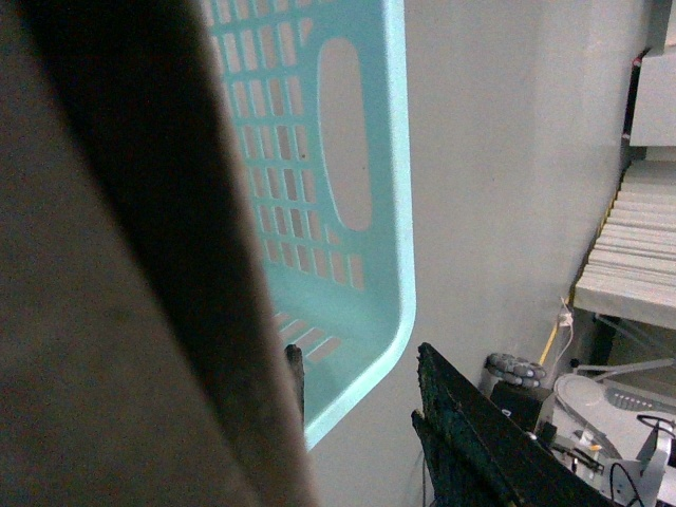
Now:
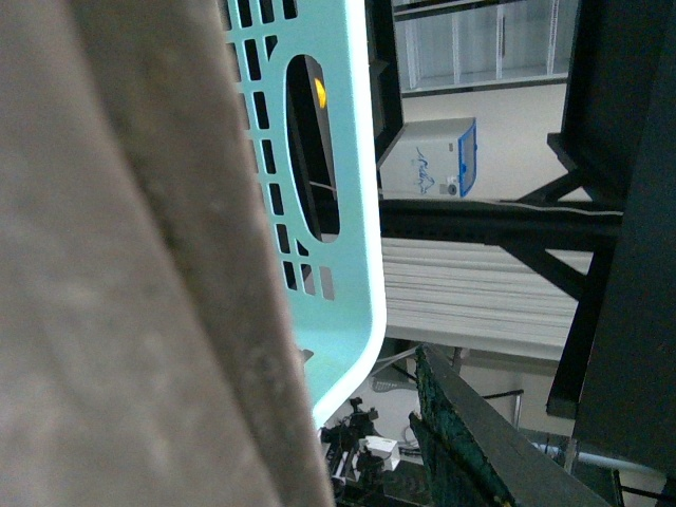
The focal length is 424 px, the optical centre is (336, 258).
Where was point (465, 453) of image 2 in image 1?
on the gripper
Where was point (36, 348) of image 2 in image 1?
out of view
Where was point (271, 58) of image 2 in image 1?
moved
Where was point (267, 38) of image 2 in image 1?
moved
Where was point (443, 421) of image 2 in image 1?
on the gripper
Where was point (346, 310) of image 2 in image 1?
moved
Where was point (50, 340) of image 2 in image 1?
out of view
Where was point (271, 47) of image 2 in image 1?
moved
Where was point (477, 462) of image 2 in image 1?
on the gripper
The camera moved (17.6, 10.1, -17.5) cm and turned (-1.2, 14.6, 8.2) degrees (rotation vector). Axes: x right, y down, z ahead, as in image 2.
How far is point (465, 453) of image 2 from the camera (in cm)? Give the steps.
Match in image 1: it moves with the camera, so can't triangulate
Estimated depth ≈ 7.3 cm
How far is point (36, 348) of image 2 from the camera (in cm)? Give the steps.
Match in image 1: out of view, so can't triangulate
Estimated depth ≈ 7.2 cm
